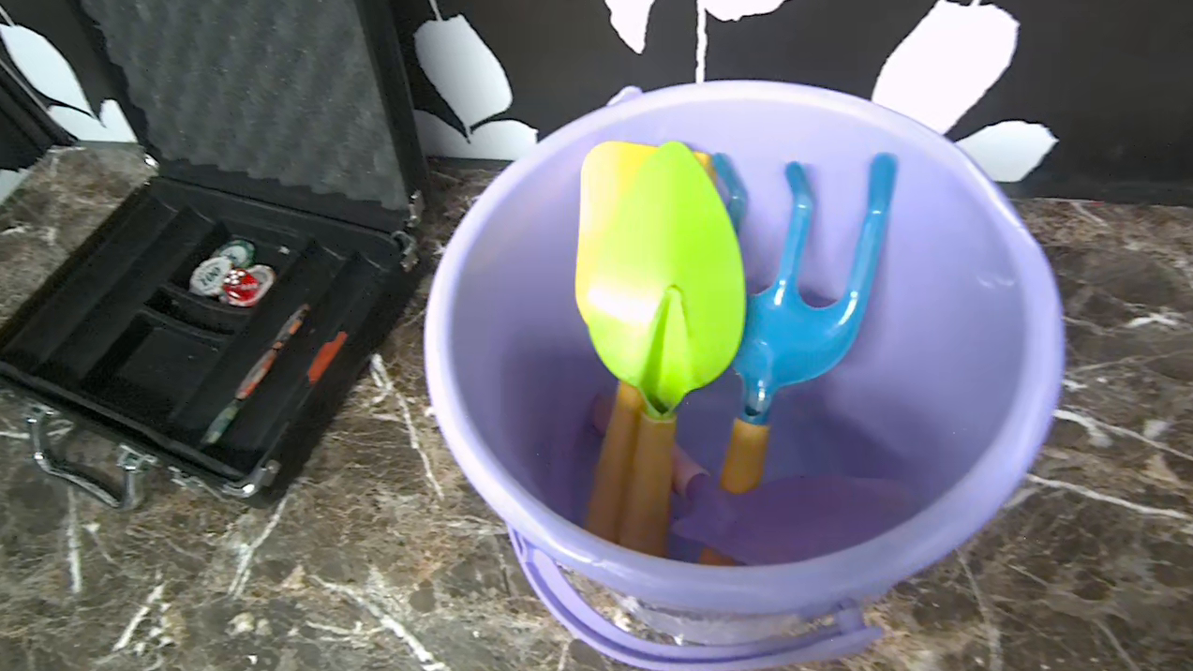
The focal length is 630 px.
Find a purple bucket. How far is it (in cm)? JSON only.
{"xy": [932, 381], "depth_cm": 25.8}
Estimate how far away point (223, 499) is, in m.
0.419
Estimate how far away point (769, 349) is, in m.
0.289
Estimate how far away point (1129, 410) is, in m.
0.353
